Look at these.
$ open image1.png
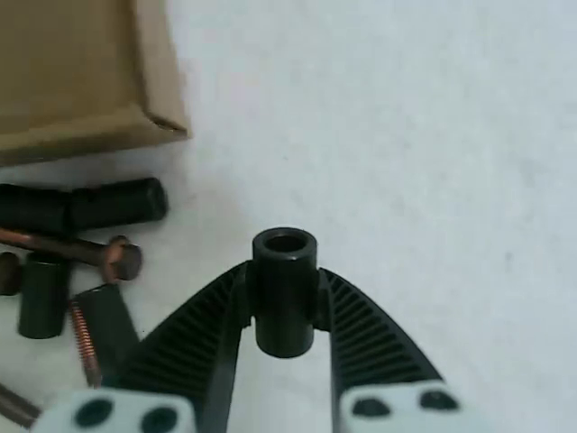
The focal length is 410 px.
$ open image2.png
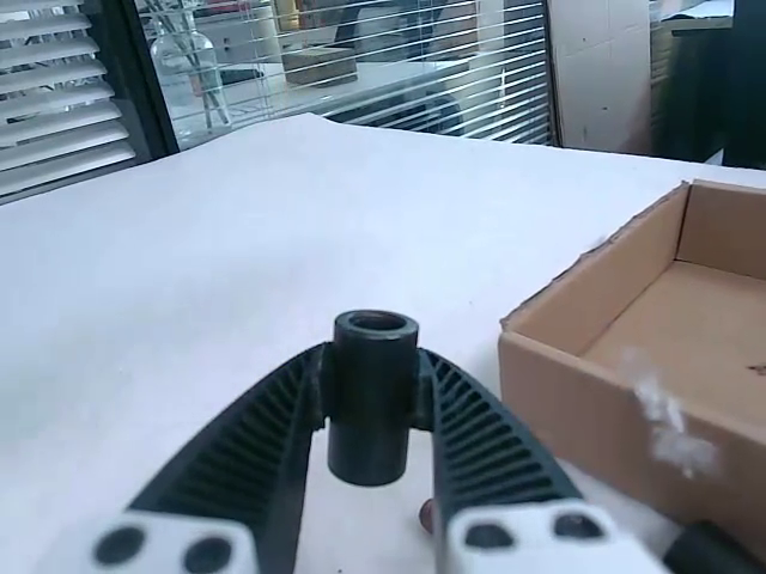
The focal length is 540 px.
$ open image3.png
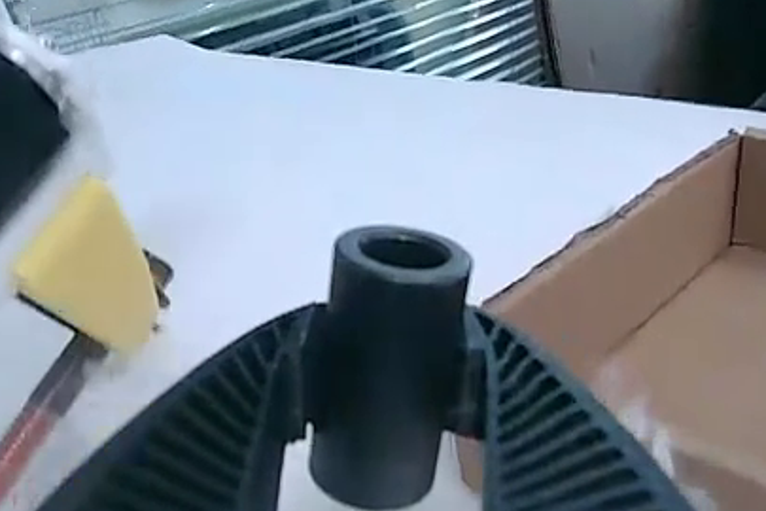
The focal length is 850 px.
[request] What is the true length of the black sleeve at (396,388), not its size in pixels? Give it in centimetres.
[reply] 3.9 cm
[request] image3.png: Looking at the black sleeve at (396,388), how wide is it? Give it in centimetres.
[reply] 2.4 cm
